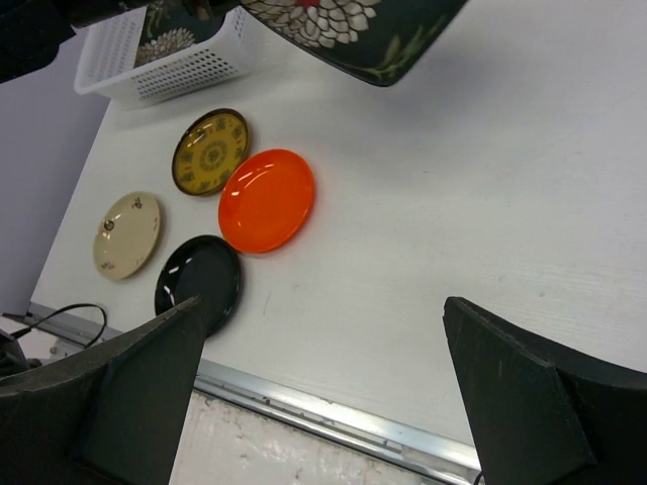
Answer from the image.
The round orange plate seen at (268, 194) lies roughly 412mm from the fingertips.
